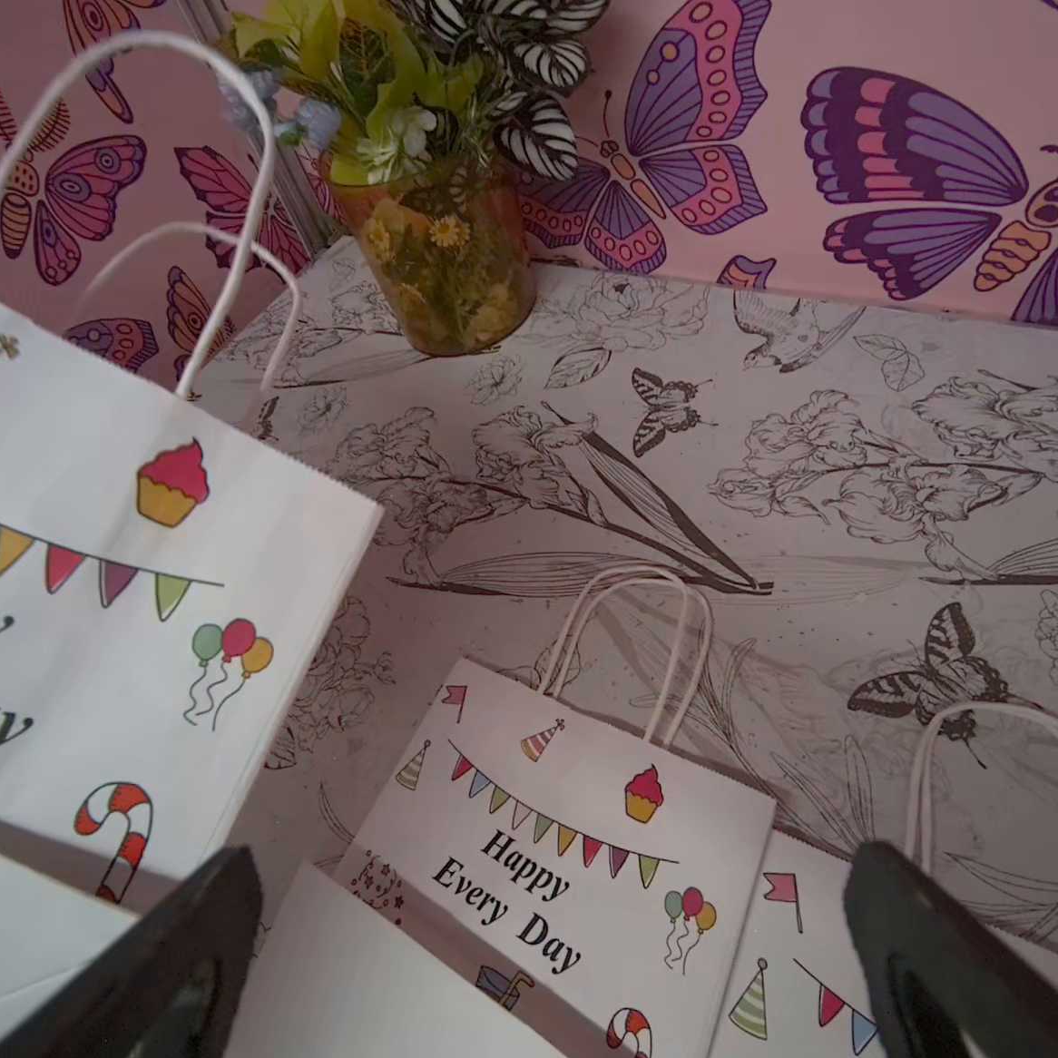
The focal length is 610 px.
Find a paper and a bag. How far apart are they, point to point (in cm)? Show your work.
Paper: at (356, 1011), depth ~ 29.2 cm
Bag: at (555, 852), depth ~ 32.8 cm
Gap across the image ~ 11.0 cm
Depth gap = 32.8 - 29.2 = 3.6 cm
Distance = sqrt(gap across the image**2 + depth gap**2) = sqrt(11.0**2 + 3.6**2) = 11.6 cm
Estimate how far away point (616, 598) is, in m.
0.41
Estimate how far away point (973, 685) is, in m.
0.33
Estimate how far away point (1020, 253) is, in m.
0.46
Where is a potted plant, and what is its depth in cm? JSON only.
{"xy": [397, 65], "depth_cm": 45.7}
